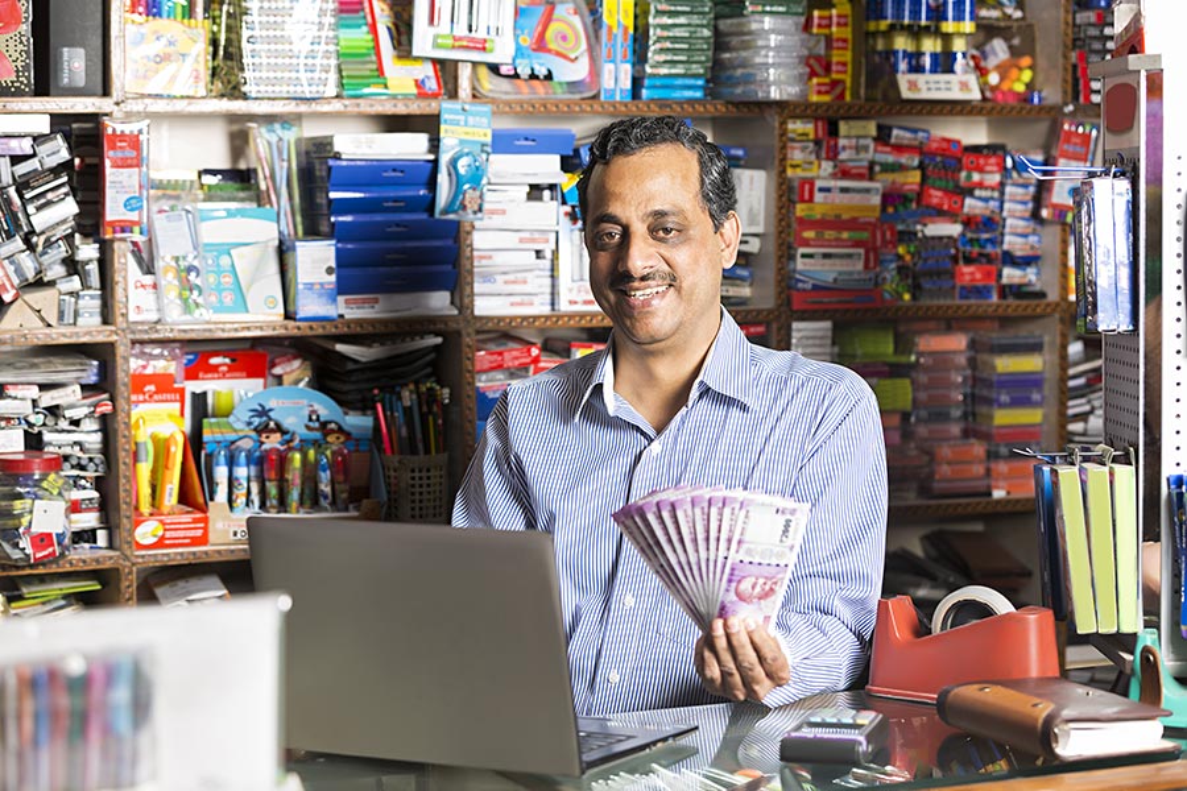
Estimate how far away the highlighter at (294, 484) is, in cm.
355.1
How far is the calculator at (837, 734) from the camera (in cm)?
177.4
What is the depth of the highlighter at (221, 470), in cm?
350.2
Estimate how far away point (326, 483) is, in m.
3.564
